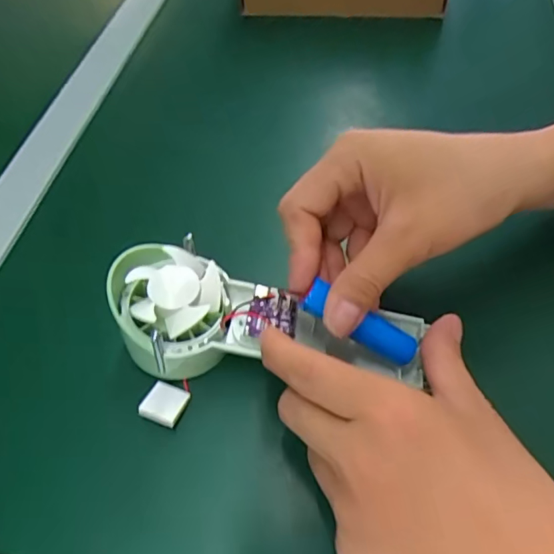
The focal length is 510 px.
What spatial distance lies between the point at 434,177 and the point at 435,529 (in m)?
0.148

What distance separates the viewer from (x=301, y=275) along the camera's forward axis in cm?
24.6

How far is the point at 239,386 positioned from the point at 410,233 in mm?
129

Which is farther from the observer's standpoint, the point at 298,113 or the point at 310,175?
the point at 298,113

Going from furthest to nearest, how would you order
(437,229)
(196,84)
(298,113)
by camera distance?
(298,113) > (196,84) > (437,229)

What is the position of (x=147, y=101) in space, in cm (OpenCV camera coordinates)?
(-11.4, -15.4, 44.6)

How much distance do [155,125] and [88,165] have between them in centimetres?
8.3

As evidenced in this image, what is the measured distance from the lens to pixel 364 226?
0.289 metres

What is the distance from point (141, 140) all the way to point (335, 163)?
1.005ft

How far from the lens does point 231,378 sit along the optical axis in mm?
287

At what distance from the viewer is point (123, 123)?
1.518 ft

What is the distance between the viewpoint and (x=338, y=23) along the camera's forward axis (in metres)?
0.506

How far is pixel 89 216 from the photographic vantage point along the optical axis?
21.78 inches

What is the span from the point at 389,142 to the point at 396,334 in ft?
0.317

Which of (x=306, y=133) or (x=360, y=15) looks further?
(x=306, y=133)

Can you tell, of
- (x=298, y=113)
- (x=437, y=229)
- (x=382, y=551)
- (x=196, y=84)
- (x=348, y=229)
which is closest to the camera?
(x=382, y=551)

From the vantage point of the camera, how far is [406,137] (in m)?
0.245

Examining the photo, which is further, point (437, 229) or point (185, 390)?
point (185, 390)

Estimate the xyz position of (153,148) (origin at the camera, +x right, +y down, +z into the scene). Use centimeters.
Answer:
(-12.4, -12.8, 50.4)

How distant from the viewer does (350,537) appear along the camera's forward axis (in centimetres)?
19.4

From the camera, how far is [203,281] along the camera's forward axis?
0.858ft

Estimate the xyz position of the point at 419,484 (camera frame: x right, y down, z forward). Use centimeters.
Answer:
(5.2, 7.6, 18.5)

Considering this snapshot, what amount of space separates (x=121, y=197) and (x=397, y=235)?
393 millimetres
